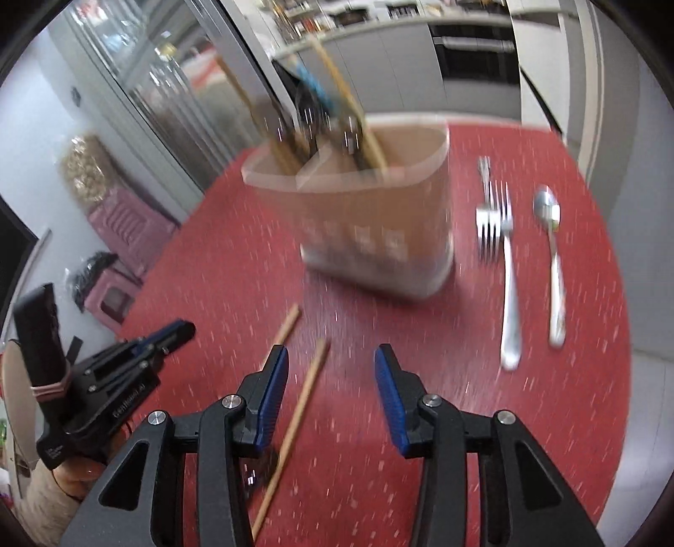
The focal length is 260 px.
From the camera's viewpoint, the farther of the point at column 258, row 308 and the point at column 189, row 120 is the point at column 189, row 120.
The point at column 461, row 113 is at a depth of 133cm.
The depth at the point at column 164, row 290 is 38cm.
Along the camera's viewing axis, the point at column 385, row 138 is 17cm out.
Measured point to point, the point at column 385, row 138 and the point at column 308, row 208 are 8cm apart.
The 3D distance between the point at column 164, row 290 and the point at column 461, row 113 comes to 195cm.
When the point at column 308, row 208 and the point at column 176, row 291 are compared by distance to the camera, the closer is the point at column 308, row 208.
